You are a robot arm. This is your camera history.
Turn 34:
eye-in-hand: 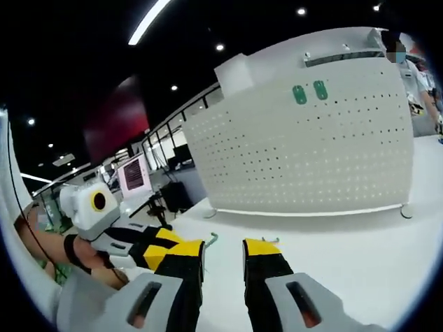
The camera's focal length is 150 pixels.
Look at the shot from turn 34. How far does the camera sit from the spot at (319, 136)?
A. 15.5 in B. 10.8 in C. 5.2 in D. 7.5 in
B
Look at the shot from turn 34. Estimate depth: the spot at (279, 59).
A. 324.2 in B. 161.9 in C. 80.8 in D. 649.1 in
C
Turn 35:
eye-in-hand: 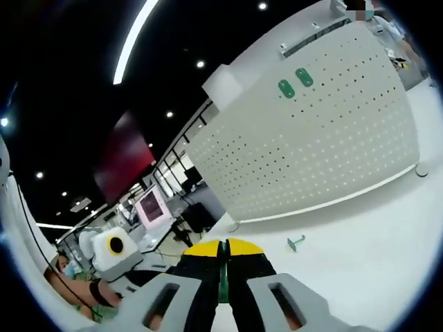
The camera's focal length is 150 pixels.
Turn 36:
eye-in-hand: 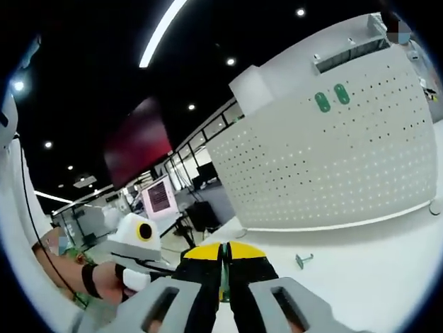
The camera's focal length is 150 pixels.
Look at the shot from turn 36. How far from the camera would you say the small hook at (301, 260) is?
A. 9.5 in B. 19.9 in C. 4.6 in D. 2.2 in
A
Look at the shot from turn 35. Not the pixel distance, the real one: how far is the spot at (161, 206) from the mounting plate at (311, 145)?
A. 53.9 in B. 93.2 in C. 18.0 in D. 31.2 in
D
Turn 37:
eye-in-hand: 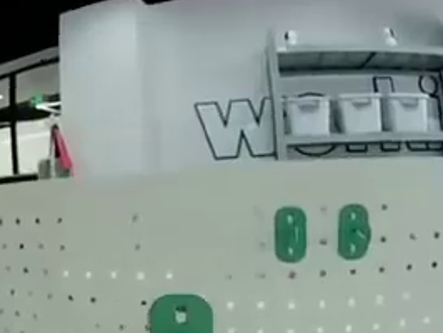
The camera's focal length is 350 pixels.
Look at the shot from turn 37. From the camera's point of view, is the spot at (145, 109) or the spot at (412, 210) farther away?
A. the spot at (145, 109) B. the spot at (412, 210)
A
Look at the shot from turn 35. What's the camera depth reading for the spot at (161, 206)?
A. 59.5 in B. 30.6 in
B
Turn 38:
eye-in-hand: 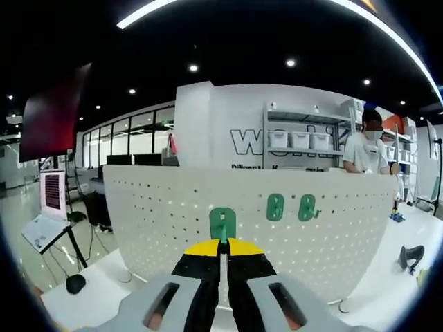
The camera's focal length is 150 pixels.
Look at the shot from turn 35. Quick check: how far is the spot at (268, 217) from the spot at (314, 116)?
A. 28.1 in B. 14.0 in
B
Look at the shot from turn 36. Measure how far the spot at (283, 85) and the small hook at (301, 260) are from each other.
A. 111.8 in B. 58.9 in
A
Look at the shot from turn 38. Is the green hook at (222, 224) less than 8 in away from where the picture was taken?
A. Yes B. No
A
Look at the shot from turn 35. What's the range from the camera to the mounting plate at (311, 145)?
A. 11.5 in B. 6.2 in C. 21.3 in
A
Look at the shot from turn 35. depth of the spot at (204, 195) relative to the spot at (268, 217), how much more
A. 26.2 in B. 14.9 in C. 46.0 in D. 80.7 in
D
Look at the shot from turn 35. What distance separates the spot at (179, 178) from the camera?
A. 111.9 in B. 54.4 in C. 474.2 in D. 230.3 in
D
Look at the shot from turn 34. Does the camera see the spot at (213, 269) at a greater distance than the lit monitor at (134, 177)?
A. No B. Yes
A
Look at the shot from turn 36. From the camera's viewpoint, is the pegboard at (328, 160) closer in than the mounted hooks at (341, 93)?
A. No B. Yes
A
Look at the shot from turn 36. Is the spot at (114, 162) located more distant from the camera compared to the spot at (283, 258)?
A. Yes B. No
A
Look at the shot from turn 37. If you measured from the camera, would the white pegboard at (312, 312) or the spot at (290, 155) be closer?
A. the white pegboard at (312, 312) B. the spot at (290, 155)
A
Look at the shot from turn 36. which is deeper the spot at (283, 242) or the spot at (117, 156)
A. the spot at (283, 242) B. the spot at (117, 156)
B
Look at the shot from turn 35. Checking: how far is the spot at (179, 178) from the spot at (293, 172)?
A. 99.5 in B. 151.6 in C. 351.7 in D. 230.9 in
D
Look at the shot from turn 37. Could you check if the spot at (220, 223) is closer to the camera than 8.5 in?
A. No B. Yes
A
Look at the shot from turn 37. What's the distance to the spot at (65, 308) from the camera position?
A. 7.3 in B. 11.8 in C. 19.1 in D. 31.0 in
B
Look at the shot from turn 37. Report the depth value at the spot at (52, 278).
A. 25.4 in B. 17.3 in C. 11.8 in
C
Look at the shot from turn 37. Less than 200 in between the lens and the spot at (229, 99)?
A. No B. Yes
B
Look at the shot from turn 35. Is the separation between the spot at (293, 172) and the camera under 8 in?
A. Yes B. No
B
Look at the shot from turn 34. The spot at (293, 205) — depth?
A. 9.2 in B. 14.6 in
B
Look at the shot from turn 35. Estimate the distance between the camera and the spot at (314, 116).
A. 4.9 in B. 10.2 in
B
